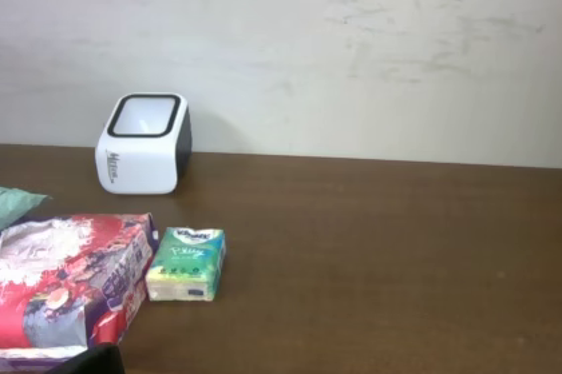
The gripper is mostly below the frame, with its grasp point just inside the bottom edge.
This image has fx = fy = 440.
> whats the distance to the packets from the gripper fingers
Reply in plain English.
Looks like 10.3 inches.
